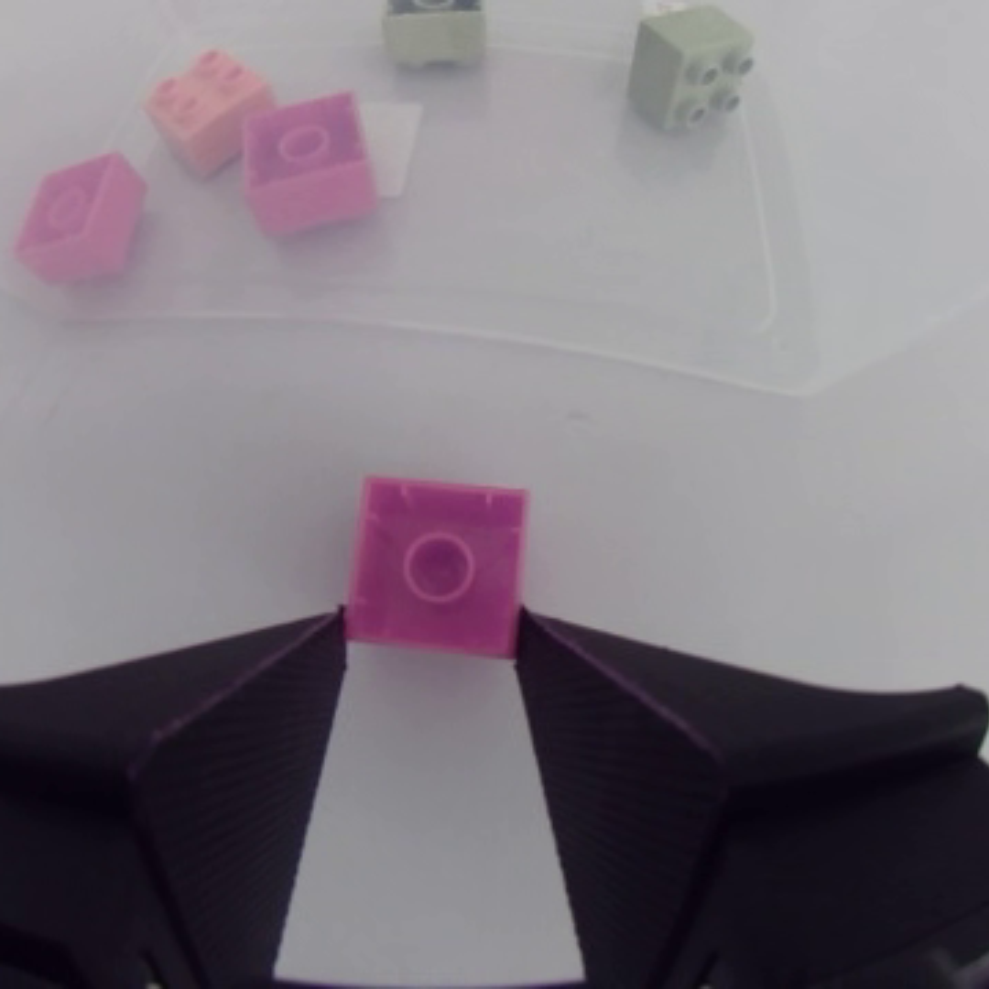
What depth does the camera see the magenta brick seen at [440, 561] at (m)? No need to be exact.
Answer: 0.11 metres
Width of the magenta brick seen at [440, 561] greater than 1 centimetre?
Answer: yes
